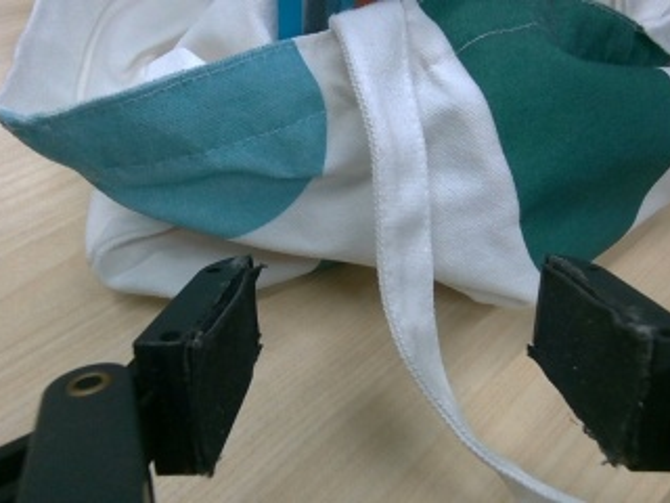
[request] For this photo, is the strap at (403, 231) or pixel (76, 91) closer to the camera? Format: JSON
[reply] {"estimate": "strap at (403, 231)"}
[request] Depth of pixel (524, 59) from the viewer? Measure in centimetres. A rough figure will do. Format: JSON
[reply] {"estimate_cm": 15}
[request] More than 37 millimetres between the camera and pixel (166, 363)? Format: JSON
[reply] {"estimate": true}
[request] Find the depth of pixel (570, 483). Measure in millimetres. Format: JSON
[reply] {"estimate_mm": 152}
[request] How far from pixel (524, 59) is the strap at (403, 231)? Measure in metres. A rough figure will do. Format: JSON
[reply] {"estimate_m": 0.08}
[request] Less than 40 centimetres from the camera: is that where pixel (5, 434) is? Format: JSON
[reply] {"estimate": true}
